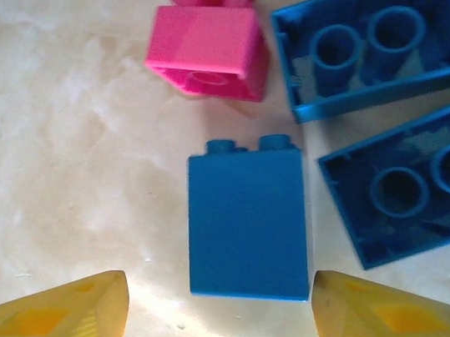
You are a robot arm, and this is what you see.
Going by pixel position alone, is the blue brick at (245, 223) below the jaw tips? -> no
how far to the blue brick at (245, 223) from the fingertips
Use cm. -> 2.2
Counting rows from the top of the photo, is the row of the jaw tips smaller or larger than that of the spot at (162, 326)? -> smaller
